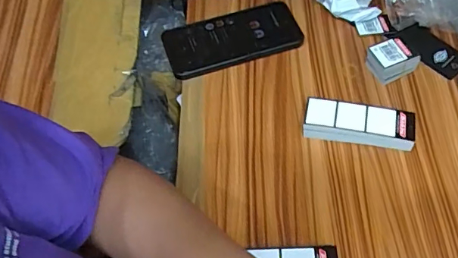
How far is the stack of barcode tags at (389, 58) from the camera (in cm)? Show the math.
Edges: (374, 76), (419, 55)
Real size: about 6.1 cm
Size in pixels = sqrt((419 - 374)^2 + (76 - 55)^2) = 50 px
Focal length: about 430 px
Distance = focal length * real size / size in pixels = 430 * 6.1 / 50 = 52.5 cm
